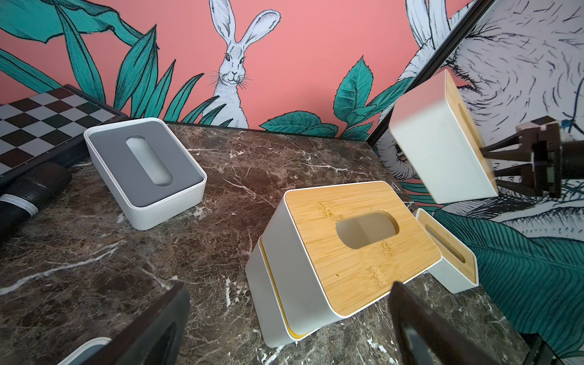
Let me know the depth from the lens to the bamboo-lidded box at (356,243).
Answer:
0.236 m or so.
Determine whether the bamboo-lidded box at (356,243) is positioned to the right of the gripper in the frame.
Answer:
yes
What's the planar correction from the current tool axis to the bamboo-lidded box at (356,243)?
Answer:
The gripper should go 0.080 m to the right and 0.082 m down.
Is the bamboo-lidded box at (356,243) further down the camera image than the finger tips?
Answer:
No.
